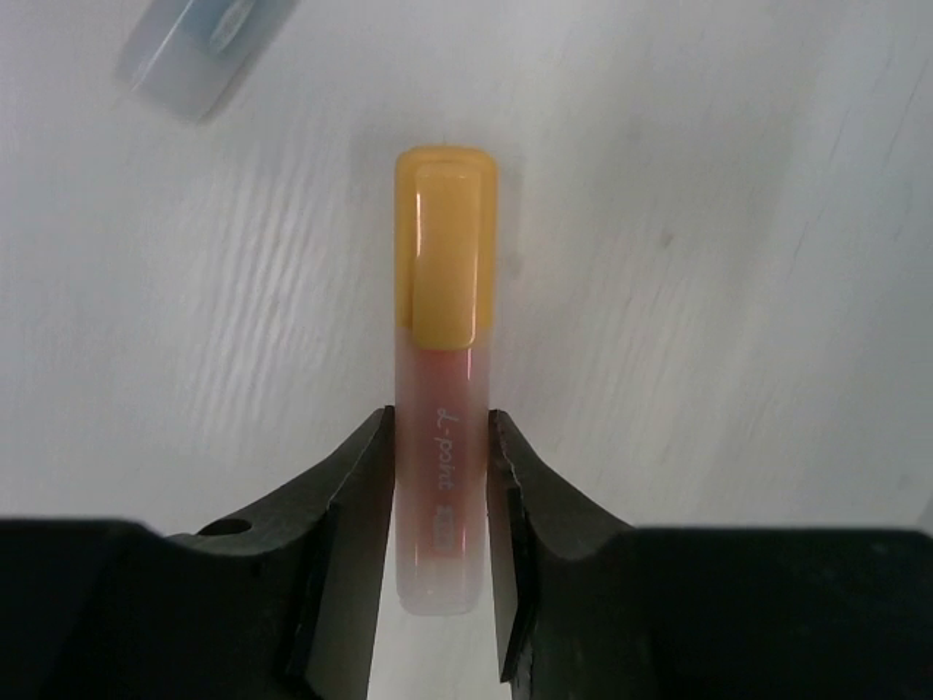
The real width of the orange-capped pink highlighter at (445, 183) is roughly 2.1 cm.
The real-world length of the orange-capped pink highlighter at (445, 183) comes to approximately 11.0 cm.
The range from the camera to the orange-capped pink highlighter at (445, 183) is 12.5 cm.
